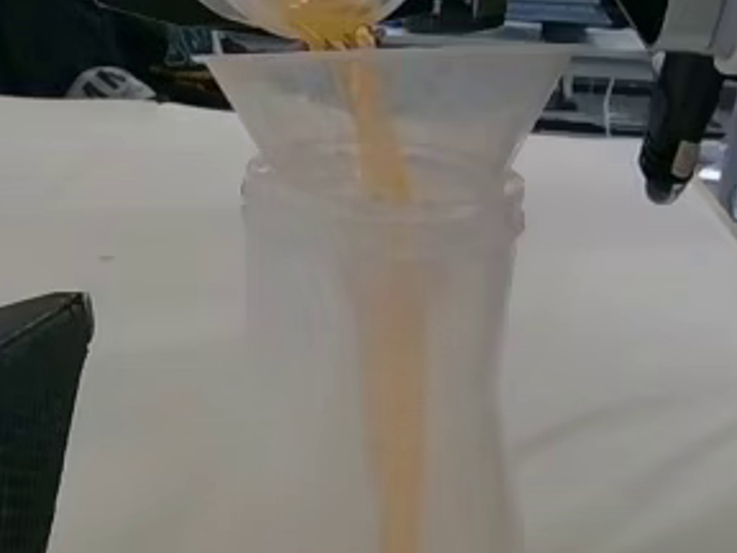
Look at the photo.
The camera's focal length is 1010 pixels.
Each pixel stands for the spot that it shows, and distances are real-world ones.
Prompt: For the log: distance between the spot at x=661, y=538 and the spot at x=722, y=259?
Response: about 27.7 cm

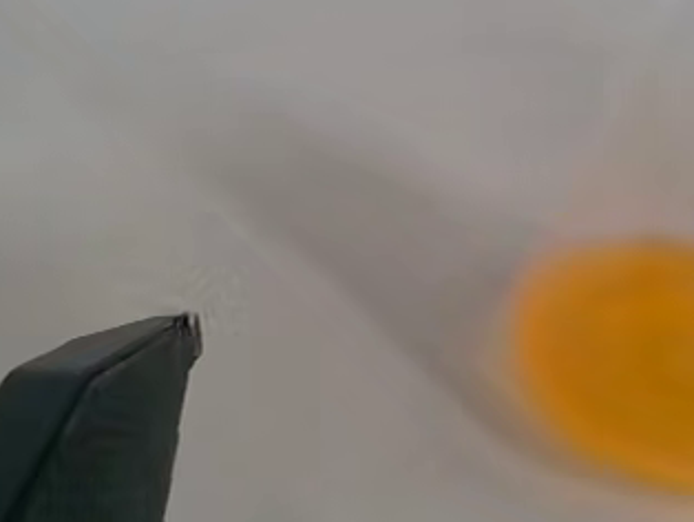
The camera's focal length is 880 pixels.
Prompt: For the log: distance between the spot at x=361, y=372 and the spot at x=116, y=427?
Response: about 18.6 cm

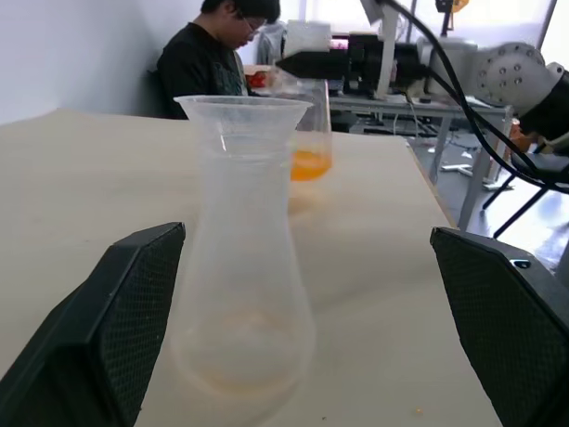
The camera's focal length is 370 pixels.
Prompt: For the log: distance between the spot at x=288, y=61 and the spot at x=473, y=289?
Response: about 29.5 cm

